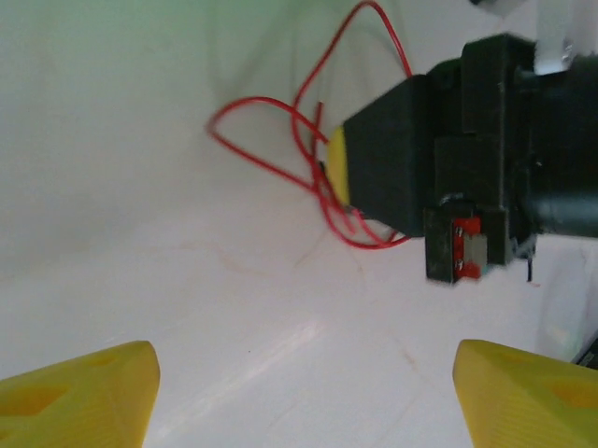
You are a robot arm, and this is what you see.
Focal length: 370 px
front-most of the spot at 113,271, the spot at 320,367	the spot at 113,271
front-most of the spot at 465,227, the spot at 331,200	the spot at 465,227
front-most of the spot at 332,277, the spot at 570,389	the spot at 570,389
